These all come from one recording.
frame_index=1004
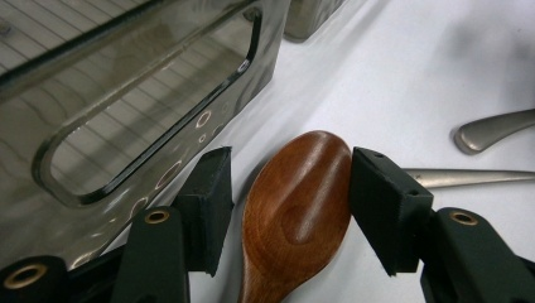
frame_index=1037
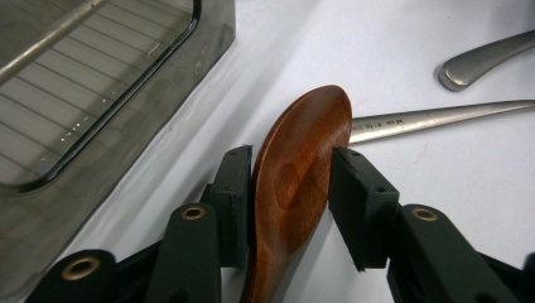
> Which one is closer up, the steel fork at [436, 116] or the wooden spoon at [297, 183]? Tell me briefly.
The wooden spoon is in front.
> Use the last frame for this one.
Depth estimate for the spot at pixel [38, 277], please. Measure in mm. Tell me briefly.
Looks like 92 mm.
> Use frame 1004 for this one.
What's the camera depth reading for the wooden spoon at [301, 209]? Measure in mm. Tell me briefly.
The camera is 89 mm from the wooden spoon at [301, 209].
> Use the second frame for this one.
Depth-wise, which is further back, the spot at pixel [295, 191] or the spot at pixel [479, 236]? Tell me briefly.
It would be the spot at pixel [479, 236].
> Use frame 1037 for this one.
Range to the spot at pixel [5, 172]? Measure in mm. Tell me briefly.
Depth: 105 mm.
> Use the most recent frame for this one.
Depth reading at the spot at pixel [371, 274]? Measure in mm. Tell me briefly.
I'd say 103 mm.
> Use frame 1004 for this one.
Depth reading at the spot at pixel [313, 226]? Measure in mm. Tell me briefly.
Close to 88 mm.
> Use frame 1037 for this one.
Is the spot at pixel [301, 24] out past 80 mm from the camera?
Yep
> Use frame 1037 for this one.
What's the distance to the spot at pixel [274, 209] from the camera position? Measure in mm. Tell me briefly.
The depth is 82 mm.
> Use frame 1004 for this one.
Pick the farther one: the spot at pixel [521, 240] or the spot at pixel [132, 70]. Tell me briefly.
My answer is the spot at pixel [521, 240].
